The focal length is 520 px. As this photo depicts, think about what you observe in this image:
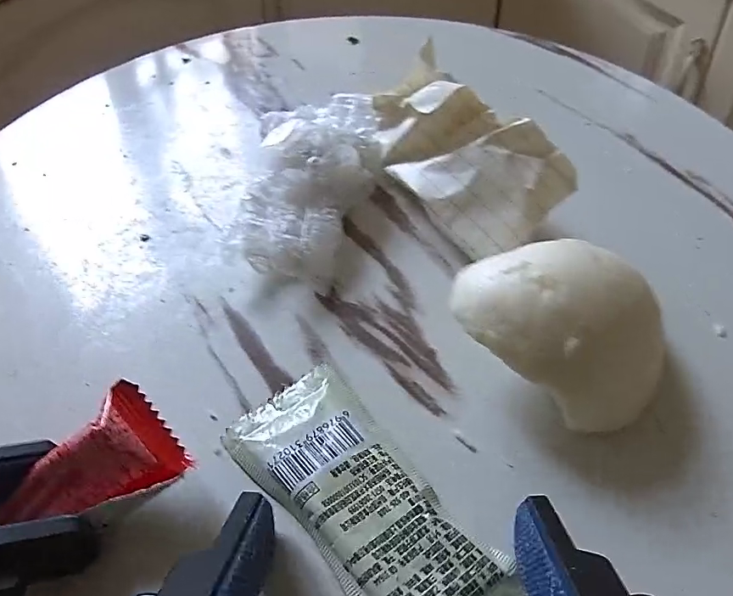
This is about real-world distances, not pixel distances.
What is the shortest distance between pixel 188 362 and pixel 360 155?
0.096 meters

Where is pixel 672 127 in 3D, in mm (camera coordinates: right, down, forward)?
(171, -104, 253)

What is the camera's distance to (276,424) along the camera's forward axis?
5.10 inches

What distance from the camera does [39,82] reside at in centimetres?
50.5

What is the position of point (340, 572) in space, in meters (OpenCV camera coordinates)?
(-0.006, 0.061, 0.105)

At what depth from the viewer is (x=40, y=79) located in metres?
0.503

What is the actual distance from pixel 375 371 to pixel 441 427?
0.082ft

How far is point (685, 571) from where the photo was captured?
10.0cm

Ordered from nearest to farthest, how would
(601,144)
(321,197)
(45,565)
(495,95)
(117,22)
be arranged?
1. (45,565)
2. (321,197)
3. (601,144)
4. (495,95)
5. (117,22)

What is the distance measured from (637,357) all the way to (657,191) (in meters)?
0.120

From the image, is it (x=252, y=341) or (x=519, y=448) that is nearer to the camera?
(x=519, y=448)

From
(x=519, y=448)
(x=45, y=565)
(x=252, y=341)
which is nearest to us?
(x=45, y=565)

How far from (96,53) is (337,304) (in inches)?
22.66

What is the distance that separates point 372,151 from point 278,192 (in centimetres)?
4.0

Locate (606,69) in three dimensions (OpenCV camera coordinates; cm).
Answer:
(15.6, -15.9, 30.2)

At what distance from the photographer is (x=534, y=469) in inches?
4.83

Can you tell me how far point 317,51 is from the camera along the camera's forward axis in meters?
0.305

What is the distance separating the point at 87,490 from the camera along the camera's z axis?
109mm

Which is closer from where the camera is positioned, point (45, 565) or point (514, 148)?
point (45, 565)

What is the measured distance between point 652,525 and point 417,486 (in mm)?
63

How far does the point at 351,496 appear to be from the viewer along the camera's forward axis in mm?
115

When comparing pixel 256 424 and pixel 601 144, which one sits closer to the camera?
pixel 256 424

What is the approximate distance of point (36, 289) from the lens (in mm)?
174
